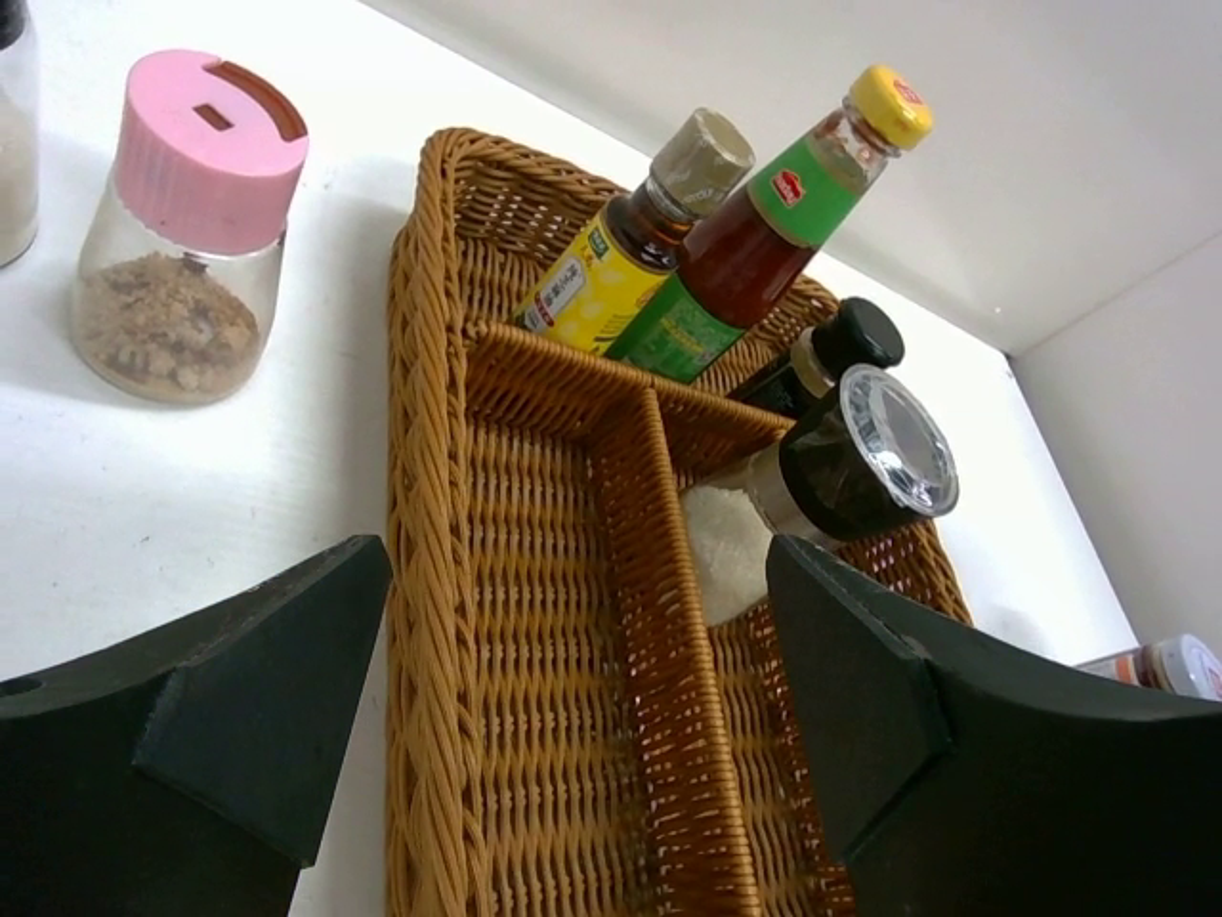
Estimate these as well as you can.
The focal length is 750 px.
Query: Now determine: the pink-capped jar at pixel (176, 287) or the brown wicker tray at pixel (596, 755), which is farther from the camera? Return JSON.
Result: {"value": "brown wicker tray"}
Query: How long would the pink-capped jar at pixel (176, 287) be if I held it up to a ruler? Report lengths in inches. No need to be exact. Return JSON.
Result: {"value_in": 4}
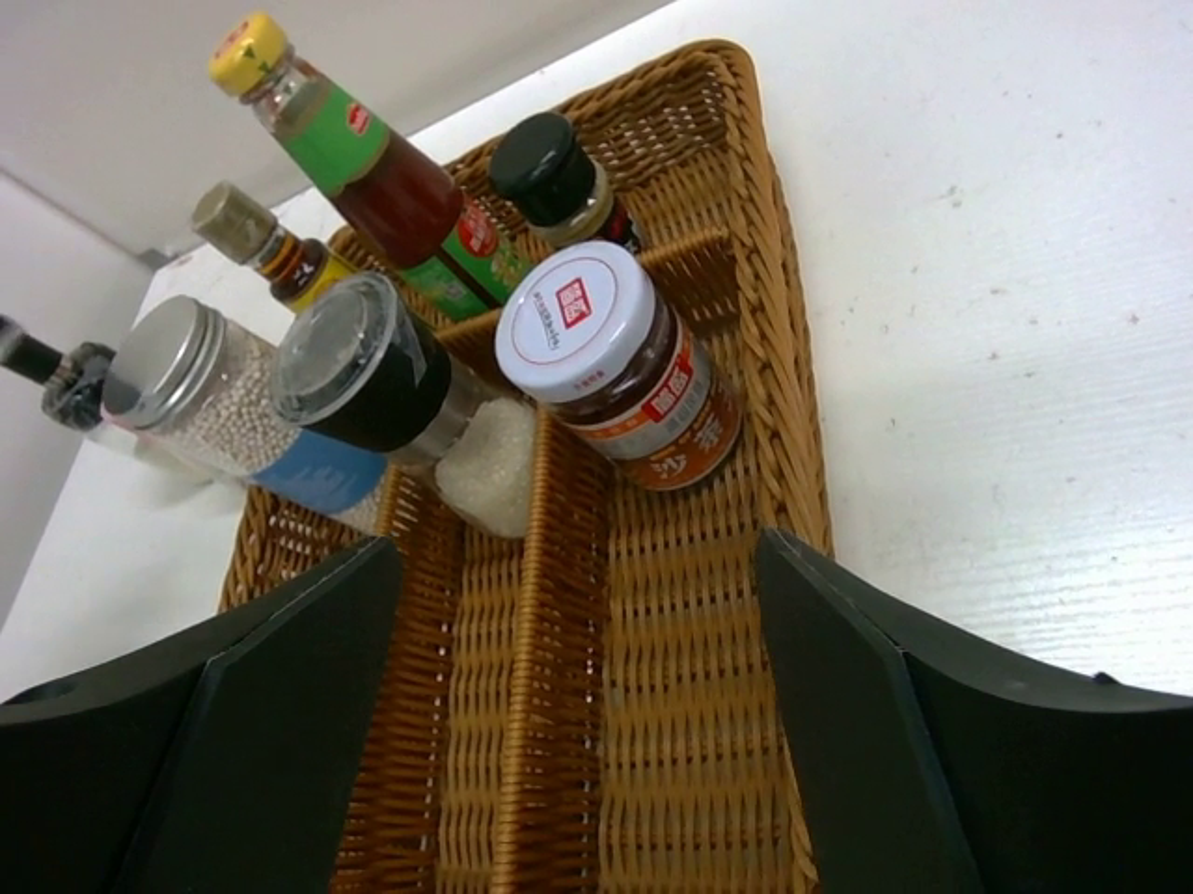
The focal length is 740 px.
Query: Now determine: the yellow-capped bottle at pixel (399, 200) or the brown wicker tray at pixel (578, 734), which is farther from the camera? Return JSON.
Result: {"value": "yellow-capped bottle"}
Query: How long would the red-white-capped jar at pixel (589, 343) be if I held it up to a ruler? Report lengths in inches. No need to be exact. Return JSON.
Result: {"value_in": 4}
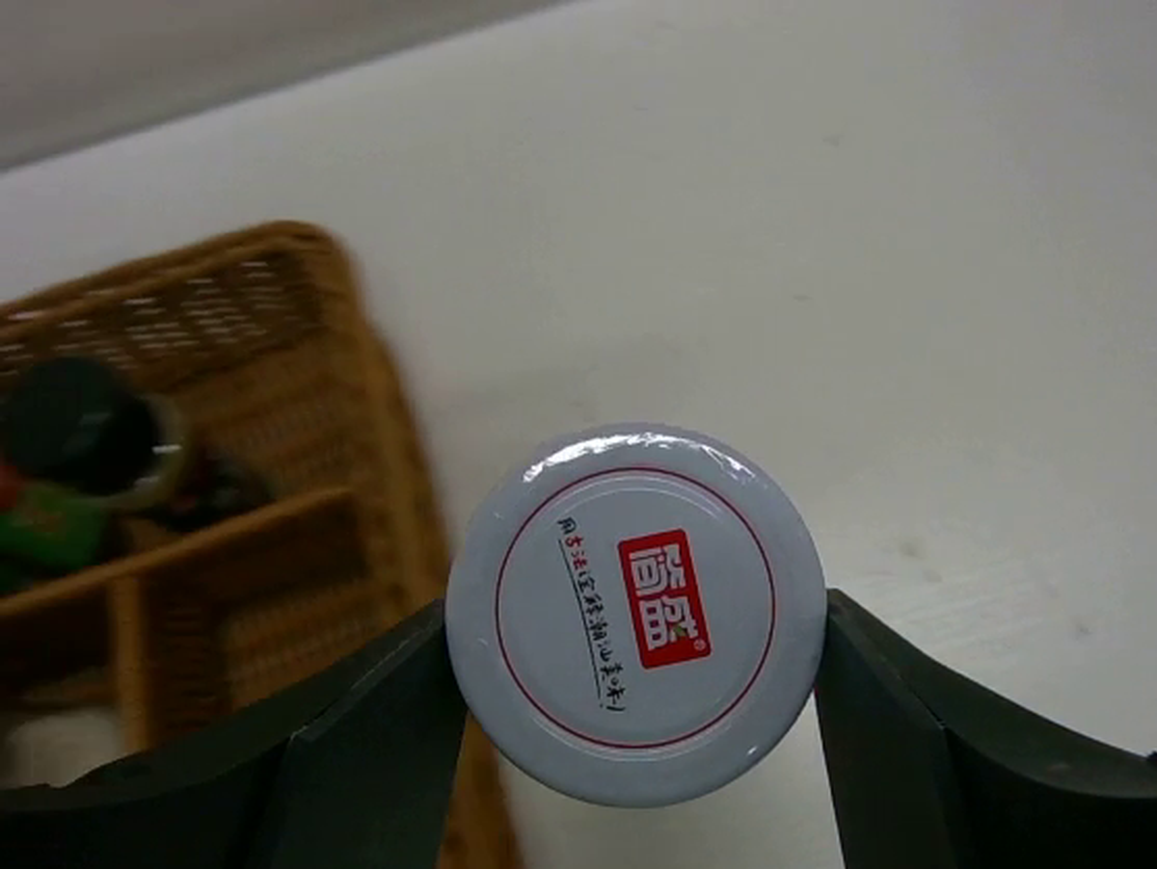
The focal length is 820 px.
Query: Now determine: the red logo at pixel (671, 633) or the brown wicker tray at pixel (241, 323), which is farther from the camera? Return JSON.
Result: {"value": "brown wicker tray"}
